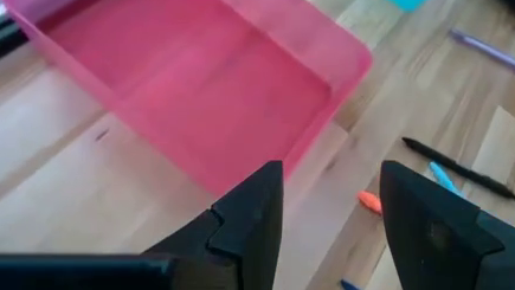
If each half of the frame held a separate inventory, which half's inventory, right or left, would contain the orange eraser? right
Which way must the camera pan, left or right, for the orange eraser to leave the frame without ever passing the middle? left
